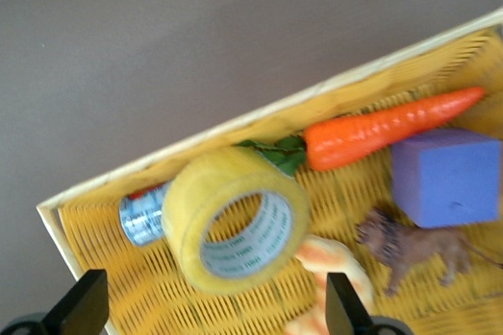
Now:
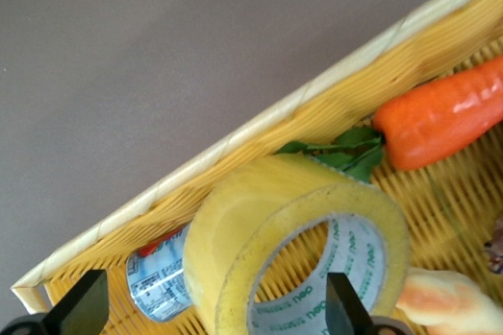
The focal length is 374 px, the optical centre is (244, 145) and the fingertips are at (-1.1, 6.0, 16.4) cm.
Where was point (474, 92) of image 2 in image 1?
[362, 130]
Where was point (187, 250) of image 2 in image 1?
[167, 199]
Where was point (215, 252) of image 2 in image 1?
[187, 202]
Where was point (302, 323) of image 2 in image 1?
[233, 258]
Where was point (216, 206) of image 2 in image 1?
[191, 173]
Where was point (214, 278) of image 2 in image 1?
[183, 218]
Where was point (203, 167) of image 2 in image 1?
[186, 147]
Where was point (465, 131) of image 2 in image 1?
[354, 153]
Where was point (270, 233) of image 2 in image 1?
[223, 195]
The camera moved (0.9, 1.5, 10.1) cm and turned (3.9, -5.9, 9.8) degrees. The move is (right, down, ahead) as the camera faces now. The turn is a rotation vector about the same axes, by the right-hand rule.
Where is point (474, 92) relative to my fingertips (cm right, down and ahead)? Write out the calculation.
Same point in image 1: (362, 130)
Lens distortion: small
With the camera's turn undone = (362, 130) rotated by (-3.9, 5.9, -9.8) degrees = (403, 131)
Shift in x = 403 − 474 = -71 px
Pixels from centre = 403 − 244 = 159 px
Depth = (focal length × move right − pixels from centre × move ahead) ÷ shift = (374 × 0.9 − 159 × 10.1) ÷ (-71) = (336.6 − 1605.9) ÷ (-71) = -1269.3 ÷ (-71) = 17.9 cm
Right of the camera = (x − centre x) × depth ÷ focal length = (474 − 244) × 17.9 ÷ 374 = 11.0 cm
Down from the camera = (y − centre y) × depth ÷ focal length = (92 − 145) × 17.9 ÷ 374 = -2.5 cm
From the fingertips = (right, down, depth) − fingertips = (11.0, -2.5, 17.9) − (-1.1, 6.0, 16.4) = (12.1, -8.5, 1.5) cm
If I closed now, would that point be between the fingertips? no
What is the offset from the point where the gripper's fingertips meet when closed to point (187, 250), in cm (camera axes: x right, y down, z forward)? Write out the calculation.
Same point in image 1: (167, 199)
Lens distortion: small
With the camera's turn undone = (167, 199) rotated by (-3.9, 5.9, -9.8) degrees = (218, 233)
Shift in x = 218 − 187 = 31 px
Pixels from centre = 218 − 244 = -26 px
Depth = (focal length × move right − pixels from centre × move ahead) ÷ shift = (374 × 0.9 − (-26) × 10.1) ÷ 31 = (336.6 − (-262.6)) ÷ 31 = 599.2 ÷ 31 = 19.3 cm
Right of the camera = (x − centre x) × depth ÷ focal length = (187 − 244) × 19.3 ÷ 374 = -2.9 cm
Down from the camera = (y − centre y) × depth ÷ focal length = (250 − 145) × 19.3 ÷ 374 = 5.4 cm
From the fingertips = (right, down, depth) − fingertips = (-2.9, 5.4, 19.3) − (-1.1, 6.0, 16.4) = (-1.8, -0.6, 2.9) cm
If I closed now, would that point be between the fingertips? no
